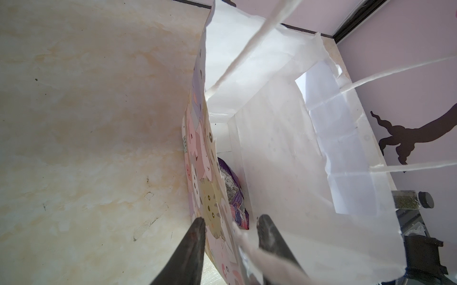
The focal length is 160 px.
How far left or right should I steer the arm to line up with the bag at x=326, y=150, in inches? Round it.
right by 4 inches
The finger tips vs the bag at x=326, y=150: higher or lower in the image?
lower
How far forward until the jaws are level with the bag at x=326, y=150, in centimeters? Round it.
around 8 centimeters
